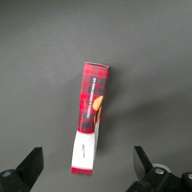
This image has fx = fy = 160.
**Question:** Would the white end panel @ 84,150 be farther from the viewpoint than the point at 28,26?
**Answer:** No.

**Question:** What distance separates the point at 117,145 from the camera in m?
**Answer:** 0.381

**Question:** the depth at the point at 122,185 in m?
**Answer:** 0.400

